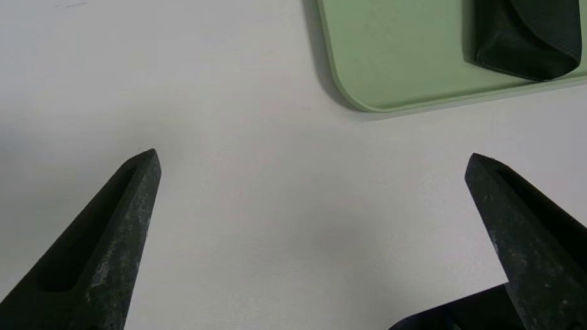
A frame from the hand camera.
Q1. Pixel x=557, y=25 or pixel x=97, y=236: which one is nearer the camera?
A1. pixel x=97, y=236

Q2. Where along the depth axis is pixel x=131, y=254, counting from the camera? Answer in centimeters.
A2. 9.8

Q3. Is the distance from the camera to pixel x=259, y=204 smaller than the distance from the camera to pixel x=458, y=283? (Y/N)
A3. Y

Q4. What depth would a depth sensor at the camera report for pixel x=488, y=283? Answer in centimeters.
A4. 30.8

